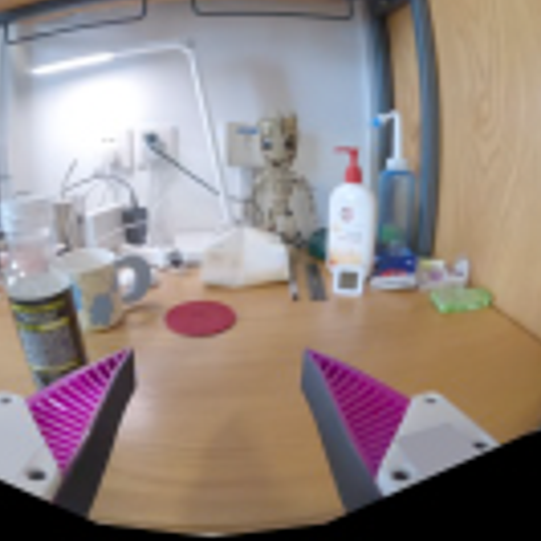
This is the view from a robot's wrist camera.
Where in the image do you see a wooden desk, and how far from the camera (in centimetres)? [237, 372], 33.9 centimeters
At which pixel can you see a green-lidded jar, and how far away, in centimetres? not found
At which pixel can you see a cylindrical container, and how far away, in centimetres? [46, 323], 21.9 centimeters
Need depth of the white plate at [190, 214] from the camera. no white plate in view
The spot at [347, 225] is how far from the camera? approx. 52.2 centimeters
